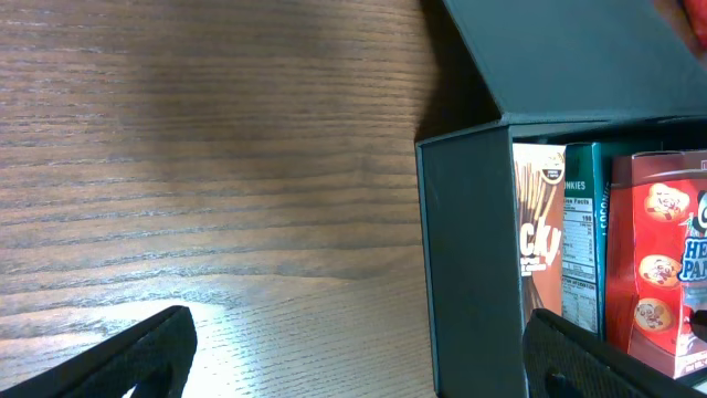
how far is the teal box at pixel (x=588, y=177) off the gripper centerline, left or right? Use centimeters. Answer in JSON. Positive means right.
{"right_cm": 16.1}

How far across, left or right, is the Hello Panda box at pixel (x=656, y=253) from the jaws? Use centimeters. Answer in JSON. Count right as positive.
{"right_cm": 18.6}

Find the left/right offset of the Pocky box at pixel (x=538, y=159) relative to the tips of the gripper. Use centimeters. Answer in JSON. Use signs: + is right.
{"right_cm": 12.3}

